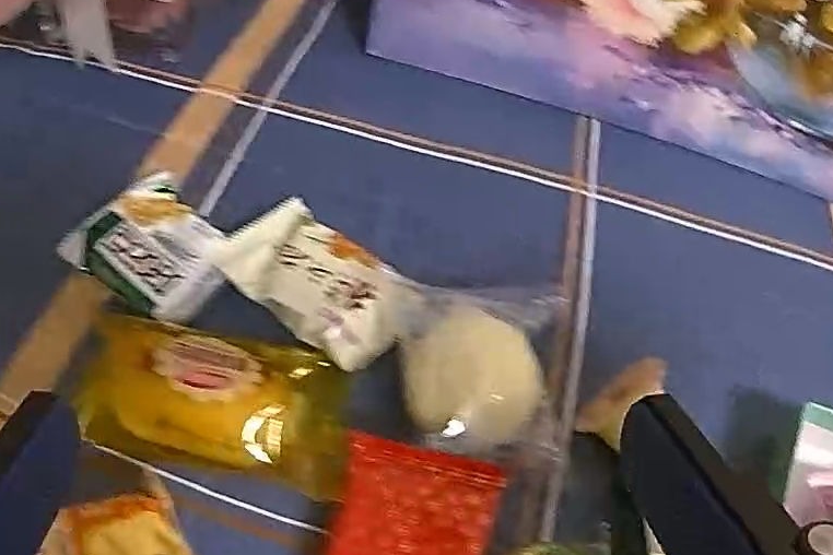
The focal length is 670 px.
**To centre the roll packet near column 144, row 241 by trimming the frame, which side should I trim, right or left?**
right

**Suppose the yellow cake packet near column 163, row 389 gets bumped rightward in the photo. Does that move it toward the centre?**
yes

